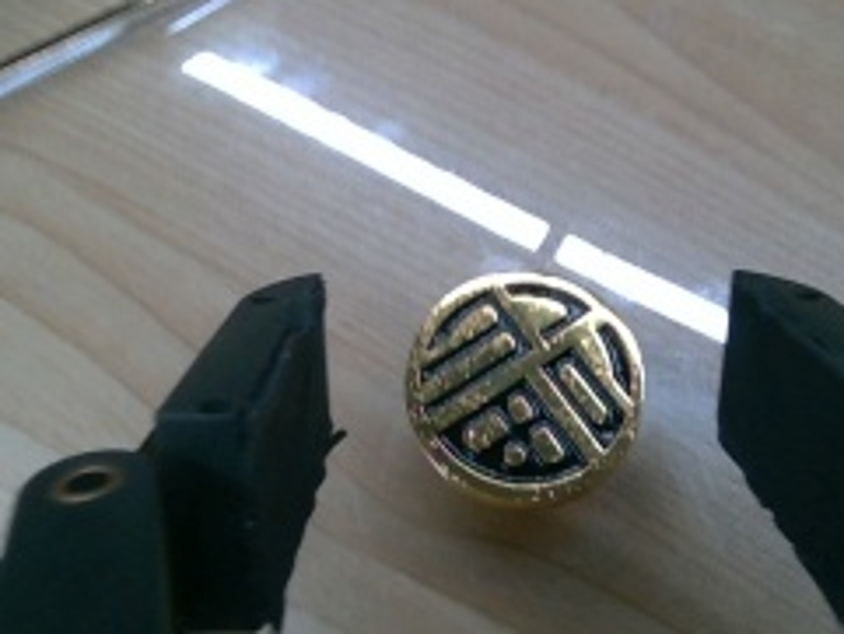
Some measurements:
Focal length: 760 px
For a two-finger grasp, how wide is the gold round knob? Roughly is fine. Roughly 3 centimeters.
Let me know the depth of the gold round knob. Roughly is fine. Roughly 9 centimeters.
